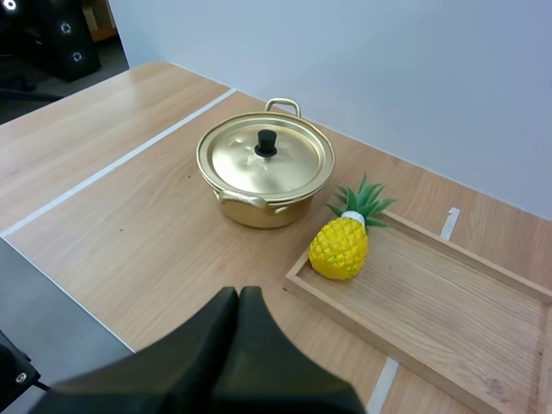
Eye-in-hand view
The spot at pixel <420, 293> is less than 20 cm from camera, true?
no

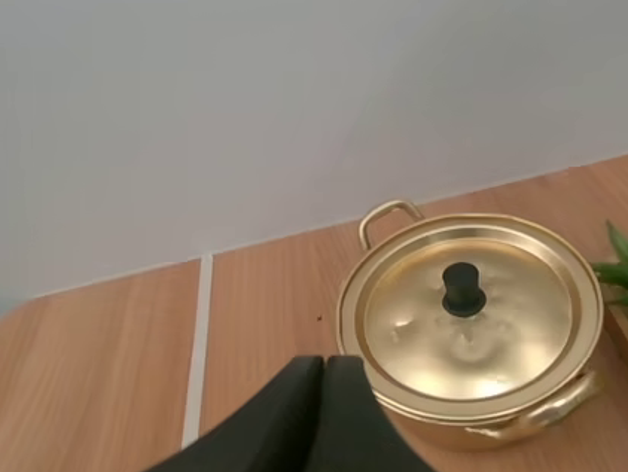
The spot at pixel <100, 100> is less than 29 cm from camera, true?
no

